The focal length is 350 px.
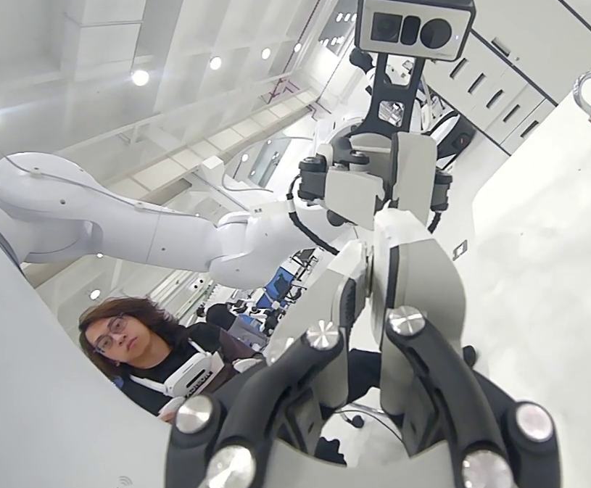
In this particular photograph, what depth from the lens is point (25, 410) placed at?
32.2cm

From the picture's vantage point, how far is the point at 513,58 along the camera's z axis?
175.8 centimetres

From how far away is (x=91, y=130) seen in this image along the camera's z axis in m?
4.08

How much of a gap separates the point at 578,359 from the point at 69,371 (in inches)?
17.82

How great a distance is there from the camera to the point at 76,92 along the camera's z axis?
11.943 feet

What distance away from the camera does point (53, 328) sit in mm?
389

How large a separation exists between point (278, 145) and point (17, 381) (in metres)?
5.49

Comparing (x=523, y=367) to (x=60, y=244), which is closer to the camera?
(x=523, y=367)

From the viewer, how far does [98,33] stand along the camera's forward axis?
3390 mm

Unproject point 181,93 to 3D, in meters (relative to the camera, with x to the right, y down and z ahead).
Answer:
(-1.477, -1.988, 4.712)

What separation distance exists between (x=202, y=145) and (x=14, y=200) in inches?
215.58

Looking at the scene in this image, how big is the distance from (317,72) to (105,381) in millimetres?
6039

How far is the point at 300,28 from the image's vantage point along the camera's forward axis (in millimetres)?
5553

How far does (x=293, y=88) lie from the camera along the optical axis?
5.97m

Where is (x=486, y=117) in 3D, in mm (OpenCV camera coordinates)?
(1222, -813, 2053)

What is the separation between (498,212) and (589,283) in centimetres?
21.2

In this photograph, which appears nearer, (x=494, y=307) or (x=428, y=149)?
(x=428, y=149)

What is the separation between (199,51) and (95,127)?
157.4 cm

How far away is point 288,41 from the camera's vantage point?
5.66 m

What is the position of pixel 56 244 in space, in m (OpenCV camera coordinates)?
(-0.329, 0.000, 0.514)

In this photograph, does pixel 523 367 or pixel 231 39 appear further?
pixel 231 39

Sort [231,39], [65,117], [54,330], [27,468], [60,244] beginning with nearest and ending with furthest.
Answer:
[27,468]
[54,330]
[60,244]
[65,117]
[231,39]

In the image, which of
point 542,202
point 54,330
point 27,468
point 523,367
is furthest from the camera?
point 54,330
